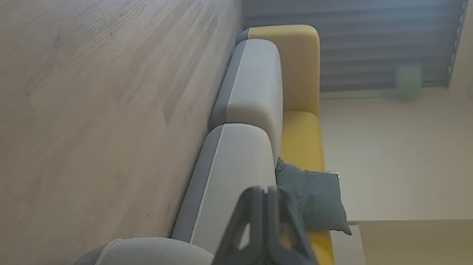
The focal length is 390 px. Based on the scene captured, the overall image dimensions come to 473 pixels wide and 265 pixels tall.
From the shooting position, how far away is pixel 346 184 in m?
2.724

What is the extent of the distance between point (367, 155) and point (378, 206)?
0.566 metres

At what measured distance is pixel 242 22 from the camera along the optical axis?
332.9 centimetres

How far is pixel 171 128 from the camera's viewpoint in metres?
1.522

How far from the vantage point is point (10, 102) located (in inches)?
27.98

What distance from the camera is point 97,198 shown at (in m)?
0.980

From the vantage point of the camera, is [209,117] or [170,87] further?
[209,117]

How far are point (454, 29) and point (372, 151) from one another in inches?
56.38

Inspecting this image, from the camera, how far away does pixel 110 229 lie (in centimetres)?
103.3

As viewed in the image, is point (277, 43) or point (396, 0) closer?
point (277, 43)

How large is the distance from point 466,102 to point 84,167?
350.0 centimetres

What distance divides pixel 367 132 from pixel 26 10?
9.449 feet

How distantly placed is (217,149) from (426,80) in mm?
2774

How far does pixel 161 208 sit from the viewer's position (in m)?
1.376

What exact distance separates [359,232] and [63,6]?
202.0 centimetres

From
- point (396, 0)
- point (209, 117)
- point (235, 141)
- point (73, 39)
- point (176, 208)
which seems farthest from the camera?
point (396, 0)

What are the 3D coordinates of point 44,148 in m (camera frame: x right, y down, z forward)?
(-0.371, 0.032, 0.795)

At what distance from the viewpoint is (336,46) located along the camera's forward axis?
3640mm

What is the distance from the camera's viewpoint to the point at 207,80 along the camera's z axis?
2.064m

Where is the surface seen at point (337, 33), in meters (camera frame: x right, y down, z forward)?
(0.920, -0.906, 3.571)

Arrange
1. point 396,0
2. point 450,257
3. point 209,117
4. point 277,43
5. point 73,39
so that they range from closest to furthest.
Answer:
point 73,39, point 209,117, point 450,257, point 277,43, point 396,0

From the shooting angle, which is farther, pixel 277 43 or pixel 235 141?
pixel 277 43

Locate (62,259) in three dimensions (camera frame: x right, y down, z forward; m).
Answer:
(-0.362, 0.268, 0.838)
